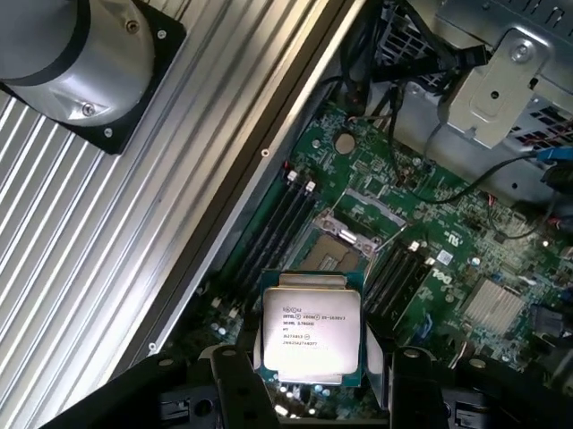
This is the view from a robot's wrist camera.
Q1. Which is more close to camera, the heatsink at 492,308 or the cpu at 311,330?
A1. The cpu is nearer.

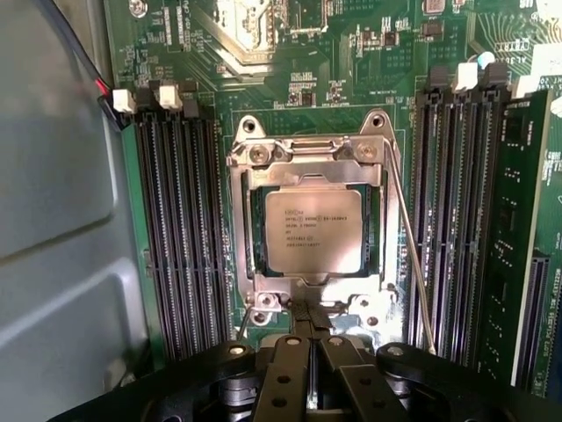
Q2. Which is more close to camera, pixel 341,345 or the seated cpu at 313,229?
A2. Pixel 341,345 is nearer.

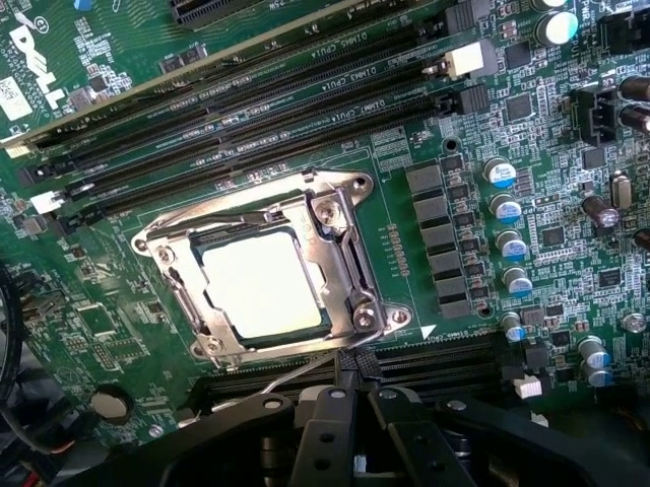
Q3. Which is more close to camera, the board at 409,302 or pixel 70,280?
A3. The board at 409,302 is nearer.

